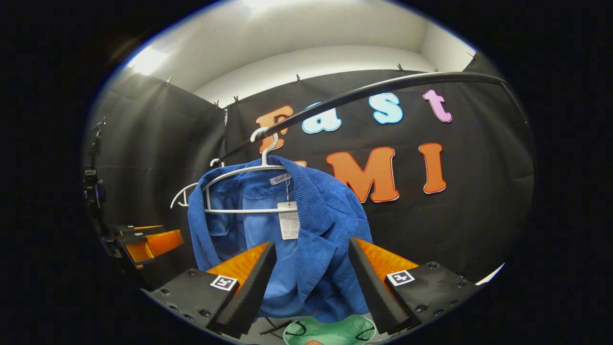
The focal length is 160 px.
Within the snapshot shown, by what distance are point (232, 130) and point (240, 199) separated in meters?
0.890

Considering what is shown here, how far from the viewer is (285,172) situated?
32.1 cm

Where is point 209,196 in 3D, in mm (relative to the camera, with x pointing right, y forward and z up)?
(-229, 302, -52)

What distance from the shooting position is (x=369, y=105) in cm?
79.5

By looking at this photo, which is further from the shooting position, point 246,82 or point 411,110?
point 246,82

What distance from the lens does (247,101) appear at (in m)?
0.994

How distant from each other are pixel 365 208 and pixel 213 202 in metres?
0.691

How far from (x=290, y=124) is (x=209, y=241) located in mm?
324

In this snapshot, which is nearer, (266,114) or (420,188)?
(420,188)

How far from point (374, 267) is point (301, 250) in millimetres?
209

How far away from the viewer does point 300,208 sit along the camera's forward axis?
27.8cm

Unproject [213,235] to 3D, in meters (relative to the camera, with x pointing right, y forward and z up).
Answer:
(-0.231, 0.299, -0.166)

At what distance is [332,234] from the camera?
27.0 centimetres

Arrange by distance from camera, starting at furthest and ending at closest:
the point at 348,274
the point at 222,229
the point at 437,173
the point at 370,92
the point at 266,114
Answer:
the point at 266,114
the point at 437,173
the point at 222,229
the point at 348,274
the point at 370,92

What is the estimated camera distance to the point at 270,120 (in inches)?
36.07

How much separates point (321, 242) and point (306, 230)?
4.0 centimetres

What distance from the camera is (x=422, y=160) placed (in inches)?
26.54

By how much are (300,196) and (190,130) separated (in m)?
1.016

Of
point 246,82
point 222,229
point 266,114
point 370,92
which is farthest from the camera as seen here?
point 246,82

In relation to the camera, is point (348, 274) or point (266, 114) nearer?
point (348, 274)

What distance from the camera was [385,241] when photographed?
0.698 meters

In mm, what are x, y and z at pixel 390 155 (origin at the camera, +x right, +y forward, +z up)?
(437, 731, 126)

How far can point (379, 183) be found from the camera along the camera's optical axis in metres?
0.735
